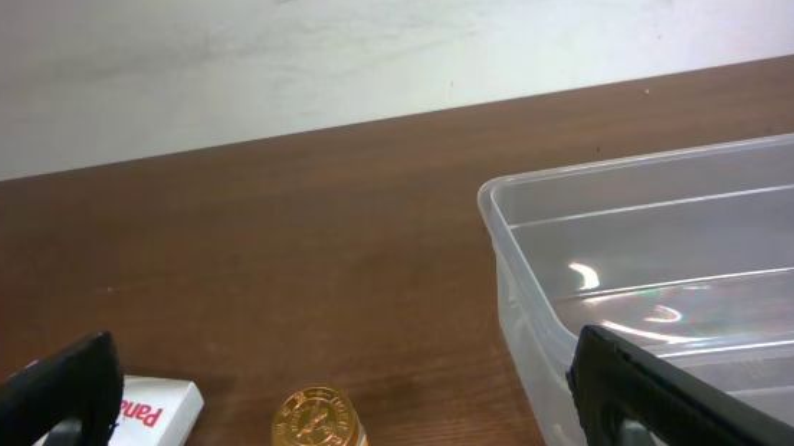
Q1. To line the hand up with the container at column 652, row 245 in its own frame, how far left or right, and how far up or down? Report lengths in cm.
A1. 19.4 centimetres right, 9.2 centimetres down

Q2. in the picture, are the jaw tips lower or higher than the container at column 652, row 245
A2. lower

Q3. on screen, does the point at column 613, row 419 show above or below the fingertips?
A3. below

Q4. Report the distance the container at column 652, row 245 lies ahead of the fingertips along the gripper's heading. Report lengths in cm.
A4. approximately 18.1 centimetres

